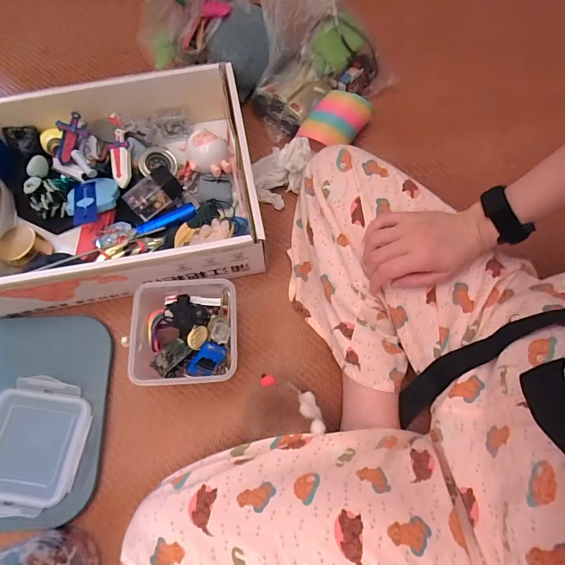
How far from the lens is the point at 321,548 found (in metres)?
0.323

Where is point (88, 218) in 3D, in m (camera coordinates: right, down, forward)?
(-0.282, -0.093, 0.551)

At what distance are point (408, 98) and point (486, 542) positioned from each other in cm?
67.8

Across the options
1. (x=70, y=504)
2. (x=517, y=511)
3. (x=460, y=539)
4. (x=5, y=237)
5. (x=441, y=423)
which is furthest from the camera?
(x=5, y=237)

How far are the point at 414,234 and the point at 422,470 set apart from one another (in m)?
0.241

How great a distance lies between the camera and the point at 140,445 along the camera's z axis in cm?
48.4

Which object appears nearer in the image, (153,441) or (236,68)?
(153,441)

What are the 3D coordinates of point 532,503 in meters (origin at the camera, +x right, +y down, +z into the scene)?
(0.182, 0.161, 0.275)

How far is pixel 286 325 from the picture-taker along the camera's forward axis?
1.766 feet

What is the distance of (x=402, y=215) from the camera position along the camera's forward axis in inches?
16.92

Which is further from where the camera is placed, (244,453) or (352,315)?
(352,315)

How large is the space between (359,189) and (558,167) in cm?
19.5

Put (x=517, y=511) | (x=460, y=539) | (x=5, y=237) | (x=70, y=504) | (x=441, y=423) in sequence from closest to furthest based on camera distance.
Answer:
(x=517, y=511)
(x=460, y=539)
(x=441, y=423)
(x=70, y=504)
(x=5, y=237)

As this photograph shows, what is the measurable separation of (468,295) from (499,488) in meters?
0.202

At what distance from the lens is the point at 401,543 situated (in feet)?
1.033

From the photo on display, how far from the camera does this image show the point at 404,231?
0.418m

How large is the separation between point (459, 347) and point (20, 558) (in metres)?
0.486

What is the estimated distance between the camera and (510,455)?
0.311m

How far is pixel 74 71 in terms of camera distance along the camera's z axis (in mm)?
743

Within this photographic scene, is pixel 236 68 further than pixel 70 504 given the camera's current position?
Yes

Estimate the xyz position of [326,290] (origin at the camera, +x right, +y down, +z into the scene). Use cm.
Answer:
(5.6, 1.0, 47.7)

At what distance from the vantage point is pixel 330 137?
563mm

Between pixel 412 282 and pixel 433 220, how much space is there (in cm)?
7.3
